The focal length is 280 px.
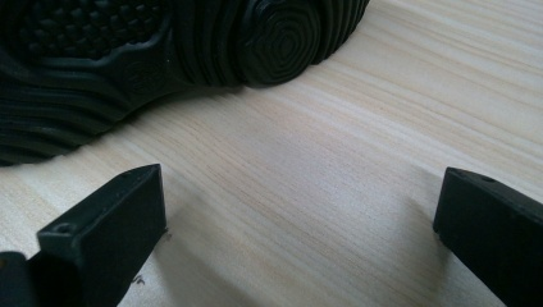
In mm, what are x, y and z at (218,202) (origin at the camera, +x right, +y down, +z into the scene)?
(-19, 18, 101)

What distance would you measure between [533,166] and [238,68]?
119 millimetres

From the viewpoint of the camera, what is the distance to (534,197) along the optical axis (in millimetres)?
101

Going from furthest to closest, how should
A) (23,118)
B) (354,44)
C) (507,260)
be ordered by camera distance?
(354,44) > (23,118) > (507,260)

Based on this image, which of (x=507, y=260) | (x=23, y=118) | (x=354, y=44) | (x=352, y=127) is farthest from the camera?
(x=354, y=44)

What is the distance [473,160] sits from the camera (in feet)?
0.353

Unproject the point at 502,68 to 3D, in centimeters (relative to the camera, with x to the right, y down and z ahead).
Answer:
(10.7, -3.9, 12.8)

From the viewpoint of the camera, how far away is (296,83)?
0.408 feet

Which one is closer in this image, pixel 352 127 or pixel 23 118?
pixel 23 118

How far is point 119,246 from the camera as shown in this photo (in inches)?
2.39

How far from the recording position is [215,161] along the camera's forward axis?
0.108 metres

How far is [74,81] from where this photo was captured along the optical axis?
8.3 cm

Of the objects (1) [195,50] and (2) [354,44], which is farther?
(2) [354,44]

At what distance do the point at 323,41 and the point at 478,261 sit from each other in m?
0.094

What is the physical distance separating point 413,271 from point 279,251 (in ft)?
0.144

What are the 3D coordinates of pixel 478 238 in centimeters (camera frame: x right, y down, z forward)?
(5.2, 2.1, 6.9)

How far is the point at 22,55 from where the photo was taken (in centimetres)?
7.5

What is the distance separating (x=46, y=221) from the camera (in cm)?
9.7

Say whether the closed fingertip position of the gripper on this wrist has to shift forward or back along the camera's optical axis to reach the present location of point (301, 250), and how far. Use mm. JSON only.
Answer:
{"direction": "back", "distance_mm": 19}

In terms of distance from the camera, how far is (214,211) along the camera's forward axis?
0.099m

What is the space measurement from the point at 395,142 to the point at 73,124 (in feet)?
0.391

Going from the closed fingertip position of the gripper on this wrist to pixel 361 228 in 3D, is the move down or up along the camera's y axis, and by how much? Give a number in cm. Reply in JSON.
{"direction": "down", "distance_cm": 2.0}

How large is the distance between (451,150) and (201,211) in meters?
0.099

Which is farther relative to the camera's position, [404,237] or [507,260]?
[404,237]

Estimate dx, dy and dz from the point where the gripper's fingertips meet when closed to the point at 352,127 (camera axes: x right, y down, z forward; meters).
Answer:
(0.025, -0.017, 0.002)

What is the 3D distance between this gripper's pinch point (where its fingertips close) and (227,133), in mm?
30

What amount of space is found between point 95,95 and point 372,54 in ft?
0.384
